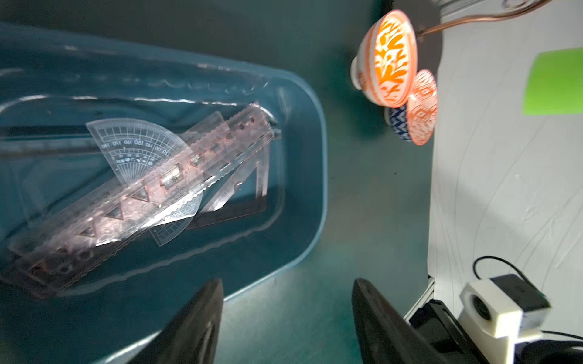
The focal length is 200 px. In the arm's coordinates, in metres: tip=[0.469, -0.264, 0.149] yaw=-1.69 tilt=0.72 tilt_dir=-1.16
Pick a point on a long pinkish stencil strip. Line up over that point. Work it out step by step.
Long pinkish stencil strip: pixel (158, 185)
Where the gripper would land: (207, 217)
Gap right in the image ≈ -0.039 m
Gap up in the image ≈ 0.035 m
Image right, in the arm's axes = (cos(yaw), sin(yaw)) = (cos(-1.69), sin(-1.69)) = (-0.119, -0.993)
Image up, in the arm's axes = (-sin(yaw), cos(yaw)) = (0.993, -0.119)
Move = gap right · image right + gap up · image up = -0.039 · (-0.119, -0.993) + 0.035 · (0.993, -0.119) = (0.039, 0.035) m
Target = tip + move = (0.469, -0.264) + (0.039, 0.035) = (0.508, -0.229) m
Length of the move = √(0.039² + 0.035²) = 0.052 m
Lined up already (within 0.02 m)? 0.052 ≥ 0.02, so no
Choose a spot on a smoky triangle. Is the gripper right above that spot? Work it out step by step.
Smoky triangle: pixel (233, 207)
Where the gripper would land: (207, 217)
Gap right in the image ≈ 0.027 m
Gap up in the image ≈ 0.005 m
Image right, in the arm's axes = (cos(yaw), sin(yaw)) = (cos(-1.69), sin(-1.69)) = (-0.119, -0.993)
Image up, in the arm's axes = (-sin(yaw), cos(yaw)) = (0.993, -0.119)
Move = gap right · image right + gap up · image up = 0.027 · (-0.119, -0.993) + 0.005 · (0.993, -0.119) = (0.002, -0.027) m
Target = tip + move = (0.469, -0.264) + (0.002, -0.027) = (0.471, -0.291) m
Length of the move = √(0.002² + (-0.027)²) = 0.027 m
Lined up (within 0.02 m)? 0.027 ≥ 0.02, so no
